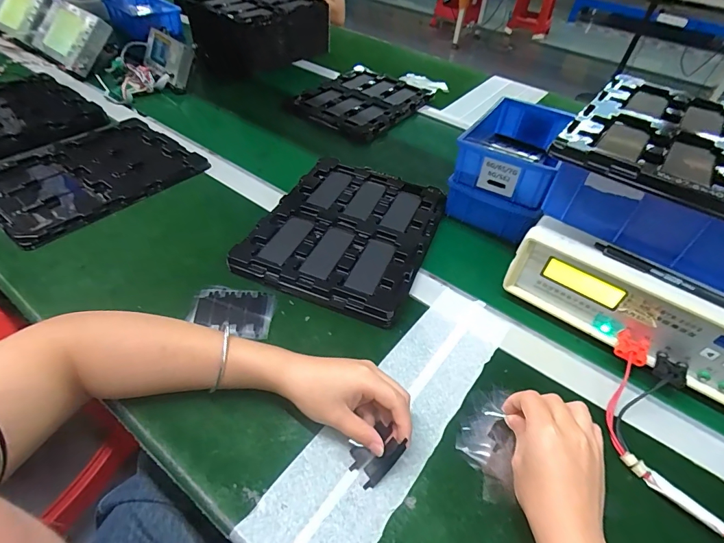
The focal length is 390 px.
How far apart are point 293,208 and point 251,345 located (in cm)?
25.6

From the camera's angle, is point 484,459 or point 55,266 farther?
point 55,266

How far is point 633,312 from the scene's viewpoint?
15.98 inches

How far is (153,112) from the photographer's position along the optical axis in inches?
32.82

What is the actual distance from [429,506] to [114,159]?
0.676m

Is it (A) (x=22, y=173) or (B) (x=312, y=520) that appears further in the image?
(A) (x=22, y=173)

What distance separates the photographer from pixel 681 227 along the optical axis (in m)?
0.373

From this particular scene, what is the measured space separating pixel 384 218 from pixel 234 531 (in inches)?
15.87

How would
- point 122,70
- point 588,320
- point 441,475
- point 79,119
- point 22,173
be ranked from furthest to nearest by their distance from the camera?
point 122,70 → point 79,119 → point 22,173 → point 588,320 → point 441,475

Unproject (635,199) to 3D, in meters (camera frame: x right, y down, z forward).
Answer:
(0.269, -0.071, 0.385)

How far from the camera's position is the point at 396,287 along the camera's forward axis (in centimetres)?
46.9

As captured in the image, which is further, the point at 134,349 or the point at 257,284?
the point at 257,284

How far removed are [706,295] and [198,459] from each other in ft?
1.594

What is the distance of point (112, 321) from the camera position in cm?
35.3

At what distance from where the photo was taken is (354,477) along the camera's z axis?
0.334 m

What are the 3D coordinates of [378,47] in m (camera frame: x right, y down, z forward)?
(0.050, -0.668, 1.165)

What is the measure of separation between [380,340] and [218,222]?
299 millimetres

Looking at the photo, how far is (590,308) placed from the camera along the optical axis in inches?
17.11

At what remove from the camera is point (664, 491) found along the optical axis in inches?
13.31

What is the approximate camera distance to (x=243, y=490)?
32.0 centimetres

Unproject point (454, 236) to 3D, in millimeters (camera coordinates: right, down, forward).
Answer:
(146, -55, 615)

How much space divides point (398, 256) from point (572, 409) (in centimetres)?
25.4

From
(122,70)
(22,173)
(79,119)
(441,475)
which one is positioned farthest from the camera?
(122,70)
